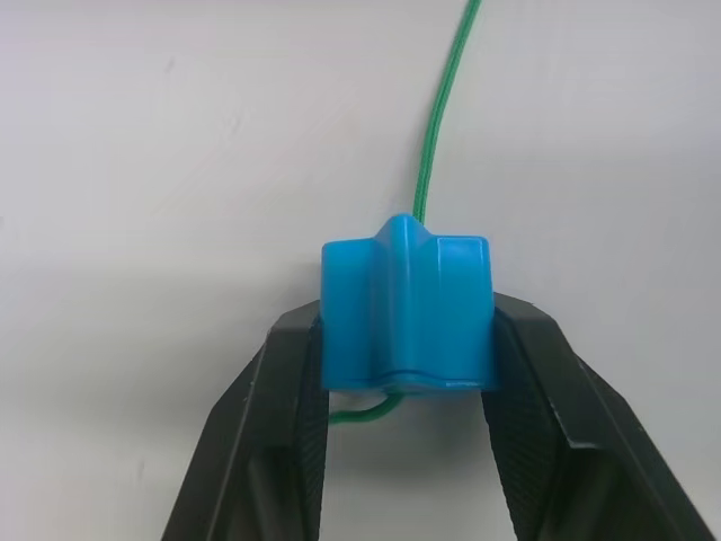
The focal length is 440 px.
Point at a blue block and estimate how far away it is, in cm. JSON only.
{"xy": [408, 306], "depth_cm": 7.4}
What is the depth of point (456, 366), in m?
0.074
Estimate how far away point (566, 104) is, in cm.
11.7
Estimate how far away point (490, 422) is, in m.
0.086
